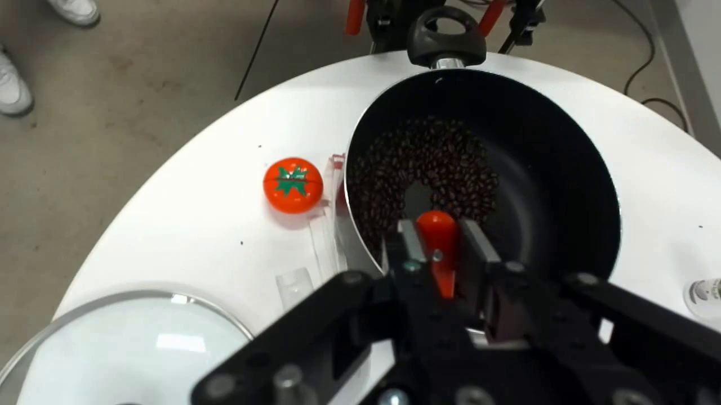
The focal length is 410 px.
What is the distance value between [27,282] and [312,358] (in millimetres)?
1270

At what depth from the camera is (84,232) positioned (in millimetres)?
1095

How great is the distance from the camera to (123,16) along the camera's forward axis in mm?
1311

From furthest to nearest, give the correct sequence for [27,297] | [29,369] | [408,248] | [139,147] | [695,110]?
[695,110], [139,147], [27,297], [29,369], [408,248]

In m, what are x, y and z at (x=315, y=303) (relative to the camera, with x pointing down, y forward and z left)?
(0.026, 0.107, 0.011)

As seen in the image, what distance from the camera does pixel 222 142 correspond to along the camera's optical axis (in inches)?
17.22

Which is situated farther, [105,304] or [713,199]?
[713,199]

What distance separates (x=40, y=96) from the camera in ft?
3.900

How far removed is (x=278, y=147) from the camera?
45.0cm

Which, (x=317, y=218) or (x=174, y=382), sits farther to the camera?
(x=317, y=218)

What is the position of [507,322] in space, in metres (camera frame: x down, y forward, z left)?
(0.033, 0.114, -0.041)

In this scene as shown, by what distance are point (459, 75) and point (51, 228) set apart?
1156mm

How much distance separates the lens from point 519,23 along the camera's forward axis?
0.533 metres

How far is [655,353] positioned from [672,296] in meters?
0.461

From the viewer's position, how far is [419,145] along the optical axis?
0.456 m

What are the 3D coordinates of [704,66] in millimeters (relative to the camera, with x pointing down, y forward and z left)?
(-545, 1650, -1378)

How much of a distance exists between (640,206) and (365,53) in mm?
1090

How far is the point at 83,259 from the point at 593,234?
46.09 inches

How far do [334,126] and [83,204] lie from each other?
0.969 metres

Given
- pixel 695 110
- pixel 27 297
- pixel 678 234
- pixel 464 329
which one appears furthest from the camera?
pixel 695 110

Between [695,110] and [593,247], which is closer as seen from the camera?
[593,247]

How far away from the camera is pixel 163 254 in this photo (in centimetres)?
39.7

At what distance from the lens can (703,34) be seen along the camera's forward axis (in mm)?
1655
